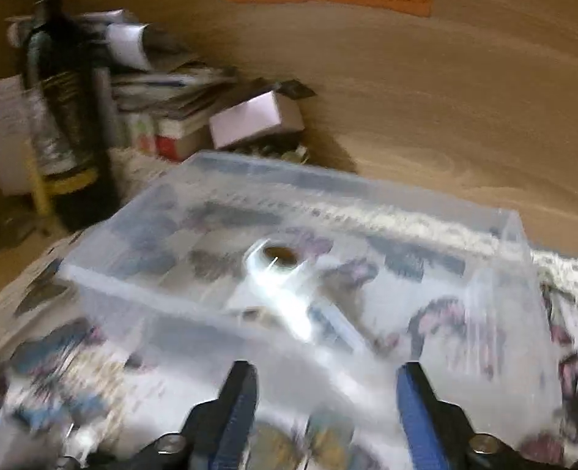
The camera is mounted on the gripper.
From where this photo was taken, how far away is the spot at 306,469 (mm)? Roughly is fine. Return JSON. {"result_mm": 163}
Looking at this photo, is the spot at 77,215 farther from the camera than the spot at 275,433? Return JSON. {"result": true}
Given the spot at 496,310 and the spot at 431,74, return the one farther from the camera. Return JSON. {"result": "spot at 431,74"}
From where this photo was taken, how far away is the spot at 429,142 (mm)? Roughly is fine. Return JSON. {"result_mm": 359}
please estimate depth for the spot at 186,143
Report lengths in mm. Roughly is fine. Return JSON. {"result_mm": 351}
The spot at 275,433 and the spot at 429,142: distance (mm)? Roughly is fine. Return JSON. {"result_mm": 307}
